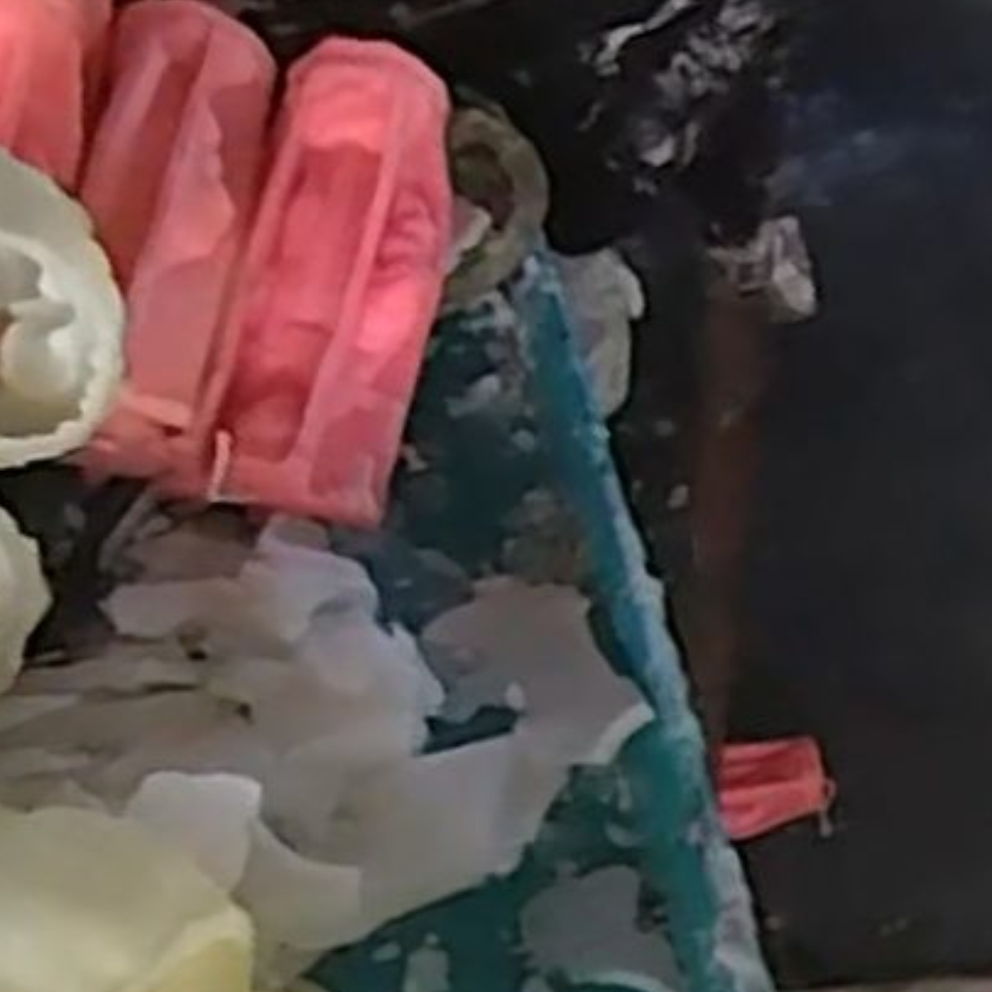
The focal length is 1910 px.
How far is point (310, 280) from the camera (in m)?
0.554
